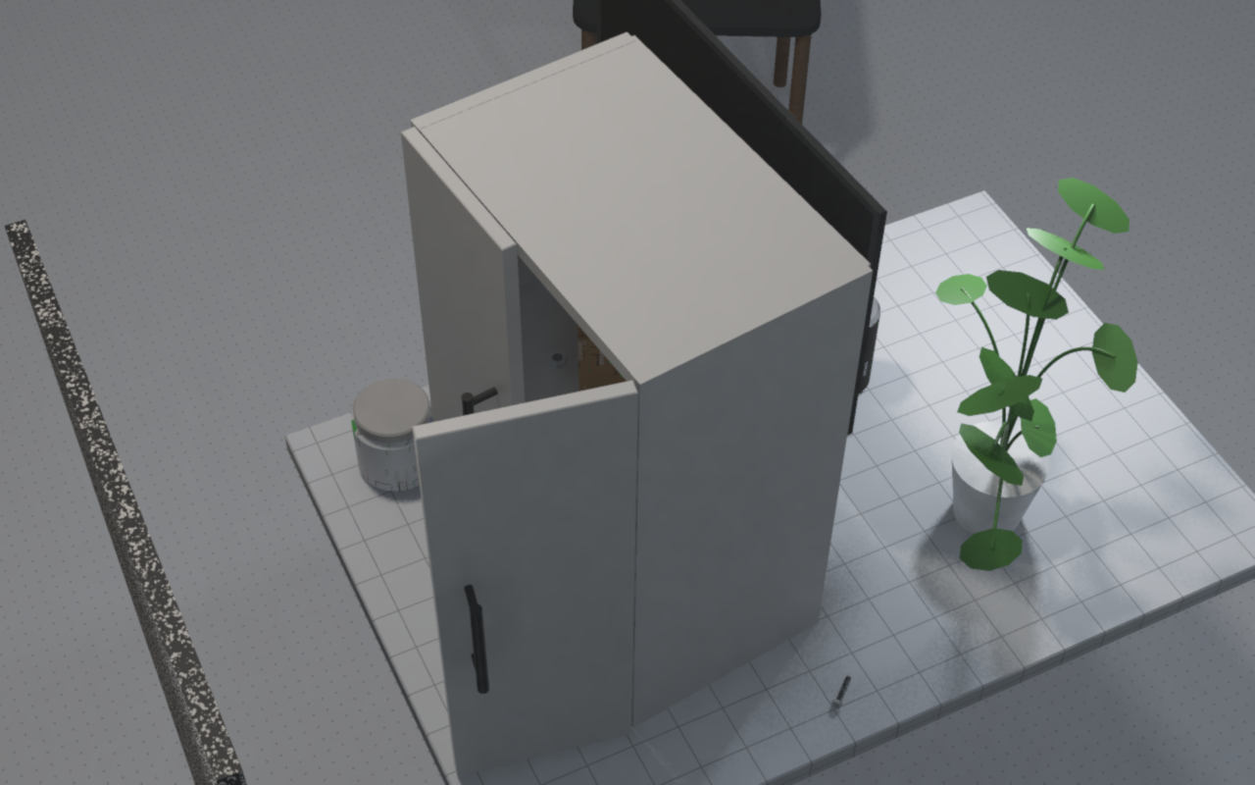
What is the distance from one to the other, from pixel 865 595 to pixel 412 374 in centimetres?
152.7

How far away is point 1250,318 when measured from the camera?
3.419 m

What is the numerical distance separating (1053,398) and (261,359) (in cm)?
166.7

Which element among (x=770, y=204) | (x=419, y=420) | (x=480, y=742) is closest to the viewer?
(x=770, y=204)

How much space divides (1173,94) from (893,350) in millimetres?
1937

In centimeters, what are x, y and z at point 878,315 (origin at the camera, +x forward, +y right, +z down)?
(204.6, 27.8, -8.5)

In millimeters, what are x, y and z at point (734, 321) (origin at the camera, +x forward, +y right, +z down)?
(1491, 87, -57)

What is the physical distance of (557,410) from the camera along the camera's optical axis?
1430 mm

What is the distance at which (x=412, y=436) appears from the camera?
6.461ft

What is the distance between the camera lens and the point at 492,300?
1.616m

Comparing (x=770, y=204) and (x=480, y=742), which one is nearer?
(x=770, y=204)

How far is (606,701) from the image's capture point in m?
1.772

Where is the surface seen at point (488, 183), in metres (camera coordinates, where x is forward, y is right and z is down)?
(1.594, -0.120, -0.180)

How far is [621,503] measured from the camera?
1543 millimetres

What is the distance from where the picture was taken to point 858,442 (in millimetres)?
2081

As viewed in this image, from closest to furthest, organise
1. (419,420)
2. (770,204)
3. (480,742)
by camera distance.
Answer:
1. (770,204)
2. (480,742)
3. (419,420)

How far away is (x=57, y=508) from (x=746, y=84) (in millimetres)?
1775

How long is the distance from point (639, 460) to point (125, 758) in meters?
1.578

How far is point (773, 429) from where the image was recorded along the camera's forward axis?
63.30 inches

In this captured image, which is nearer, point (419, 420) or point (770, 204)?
point (770, 204)

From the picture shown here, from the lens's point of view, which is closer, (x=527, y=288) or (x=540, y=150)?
(x=540, y=150)

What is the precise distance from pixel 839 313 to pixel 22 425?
2090 mm

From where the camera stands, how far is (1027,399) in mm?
1801
